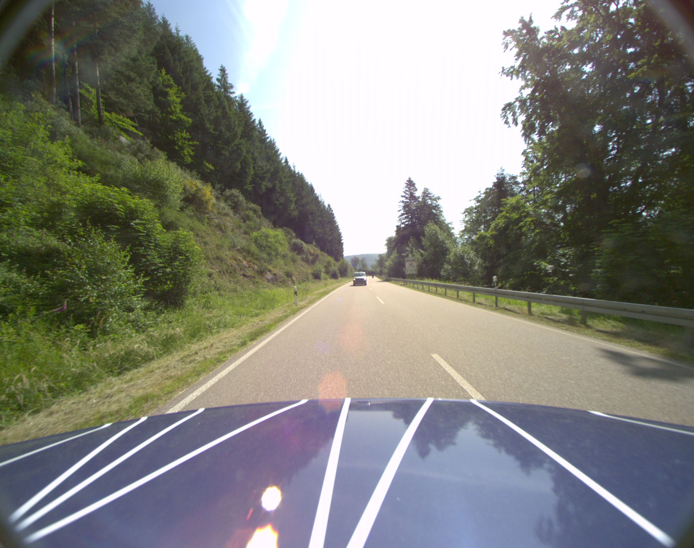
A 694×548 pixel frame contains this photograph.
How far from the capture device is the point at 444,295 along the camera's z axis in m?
16.5

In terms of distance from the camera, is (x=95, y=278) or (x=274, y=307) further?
(x=274, y=307)

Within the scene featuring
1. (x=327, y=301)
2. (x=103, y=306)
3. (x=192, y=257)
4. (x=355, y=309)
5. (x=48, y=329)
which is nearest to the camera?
(x=48, y=329)

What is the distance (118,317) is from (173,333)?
146 centimetres

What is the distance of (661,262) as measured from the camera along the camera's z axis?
788 centimetres

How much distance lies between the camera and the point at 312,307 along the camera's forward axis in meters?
12.8

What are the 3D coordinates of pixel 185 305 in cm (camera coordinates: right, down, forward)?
(-611, 106, 915)

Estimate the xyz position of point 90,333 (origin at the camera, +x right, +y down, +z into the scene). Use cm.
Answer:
(-592, 131, 561)

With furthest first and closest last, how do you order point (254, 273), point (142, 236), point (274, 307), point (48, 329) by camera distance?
point (254, 273)
point (274, 307)
point (142, 236)
point (48, 329)

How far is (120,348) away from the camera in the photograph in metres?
5.70

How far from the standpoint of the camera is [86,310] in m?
5.59

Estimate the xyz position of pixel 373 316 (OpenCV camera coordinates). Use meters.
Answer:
(0.97, 1.54, 9.36)

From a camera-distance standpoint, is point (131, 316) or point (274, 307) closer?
point (131, 316)

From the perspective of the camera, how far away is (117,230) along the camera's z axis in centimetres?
736

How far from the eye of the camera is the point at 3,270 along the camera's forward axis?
5.57m

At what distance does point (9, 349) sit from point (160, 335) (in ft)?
8.79

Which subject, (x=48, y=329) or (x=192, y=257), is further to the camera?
(x=192, y=257)

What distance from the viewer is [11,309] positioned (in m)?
5.09

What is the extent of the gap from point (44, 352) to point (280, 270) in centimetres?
2421

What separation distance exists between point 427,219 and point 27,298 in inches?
2531

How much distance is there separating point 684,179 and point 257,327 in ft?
87.0

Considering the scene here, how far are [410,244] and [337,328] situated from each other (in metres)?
50.8

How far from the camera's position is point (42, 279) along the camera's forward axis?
6263 mm
